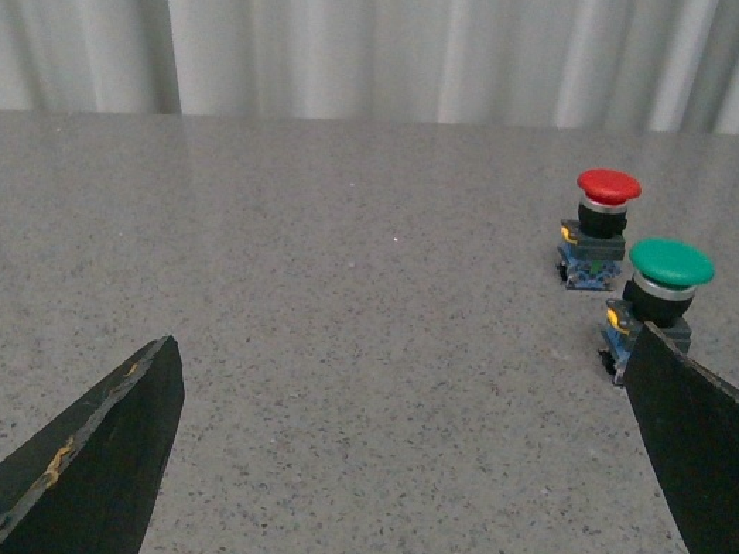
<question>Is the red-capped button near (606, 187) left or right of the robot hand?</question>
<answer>right</answer>
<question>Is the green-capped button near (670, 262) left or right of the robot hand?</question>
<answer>right</answer>
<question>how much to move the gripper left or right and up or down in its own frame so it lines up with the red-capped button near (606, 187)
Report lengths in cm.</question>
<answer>right by 15.5 centimetres, down by 8.1 centimetres</answer>
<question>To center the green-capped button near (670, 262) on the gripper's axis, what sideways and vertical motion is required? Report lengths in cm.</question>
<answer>right by 15.2 centimetres, down by 8.2 centimetres</answer>
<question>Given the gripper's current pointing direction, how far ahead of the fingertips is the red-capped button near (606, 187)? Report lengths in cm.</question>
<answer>23.9 centimetres</answer>
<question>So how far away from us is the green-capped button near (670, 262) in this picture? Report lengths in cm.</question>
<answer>27.7 centimetres</answer>
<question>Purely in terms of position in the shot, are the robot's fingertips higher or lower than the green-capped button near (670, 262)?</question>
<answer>lower</answer>
